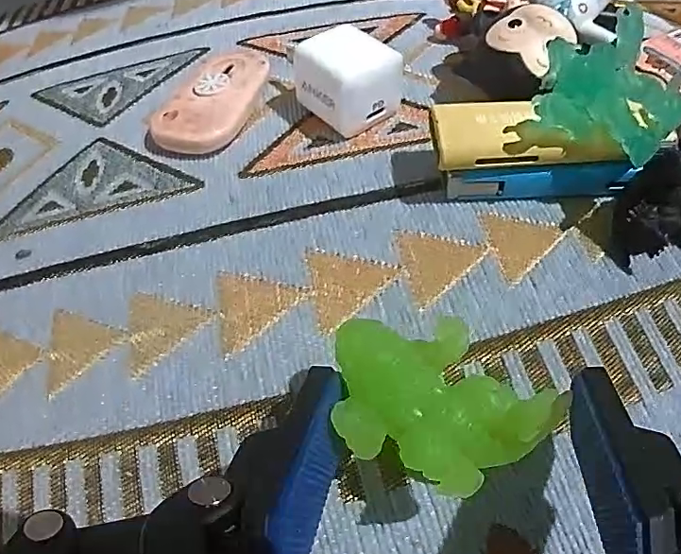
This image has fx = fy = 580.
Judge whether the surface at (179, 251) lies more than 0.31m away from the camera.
nope
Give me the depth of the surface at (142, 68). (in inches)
Maybe 9in.
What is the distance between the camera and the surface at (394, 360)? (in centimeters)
Somewhere near 12cm.
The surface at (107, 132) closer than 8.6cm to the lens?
nope
